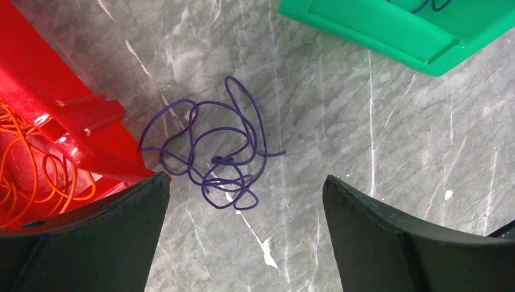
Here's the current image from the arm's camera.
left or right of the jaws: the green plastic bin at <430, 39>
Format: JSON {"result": "right"}
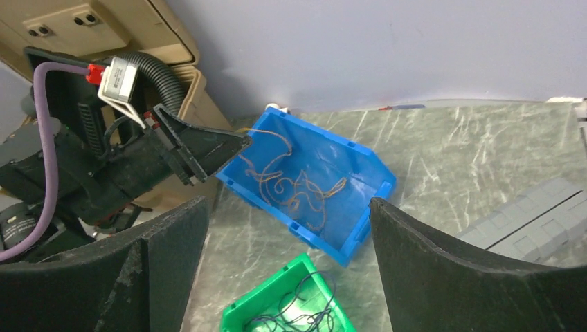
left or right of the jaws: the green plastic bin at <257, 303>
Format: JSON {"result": "left"}
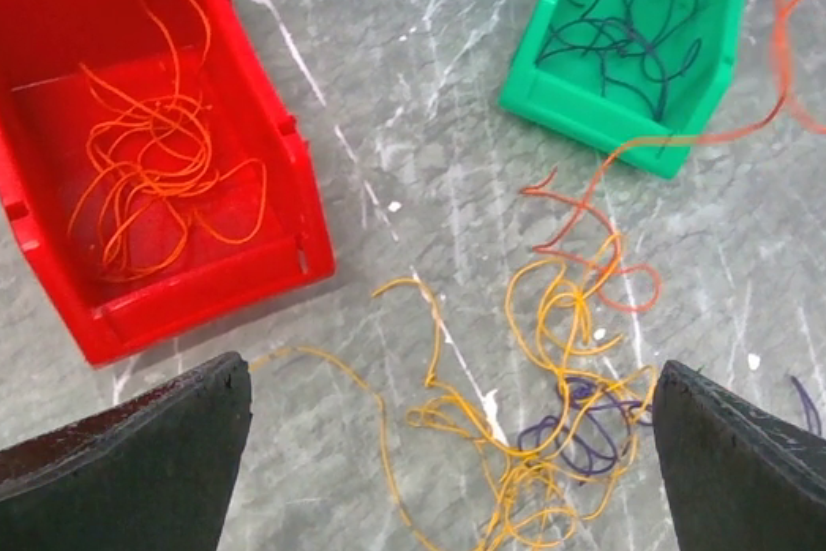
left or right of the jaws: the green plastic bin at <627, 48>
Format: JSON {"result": "right"}
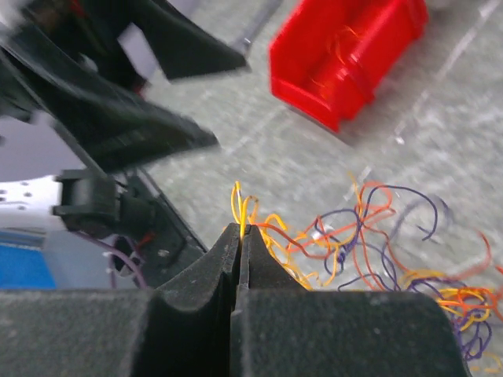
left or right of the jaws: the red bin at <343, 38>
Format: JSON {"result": "right"}
